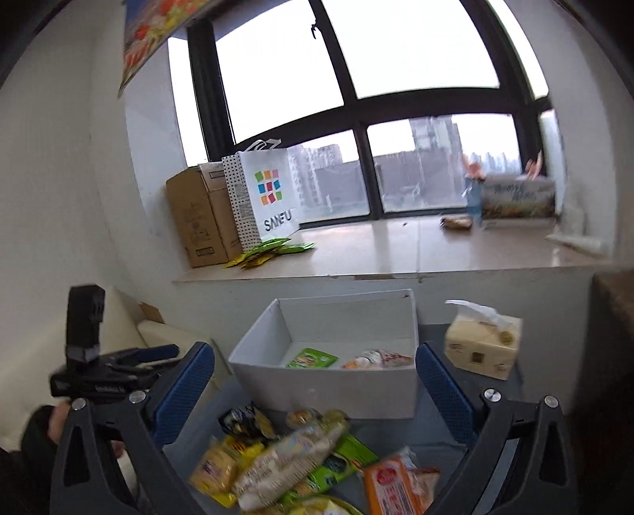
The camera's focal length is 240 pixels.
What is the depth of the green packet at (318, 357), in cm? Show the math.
Real size ~ 9.0 cm
Edge pixels: (293, 357), (337, 357)
Size in the image = 337 - 293 = 44 px
Distance = focal length * real size / size in the image = 240 * 9.0 / 44 = 49.1 cm
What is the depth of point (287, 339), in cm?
55.6
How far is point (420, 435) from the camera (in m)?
0.271
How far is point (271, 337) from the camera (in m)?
0.489
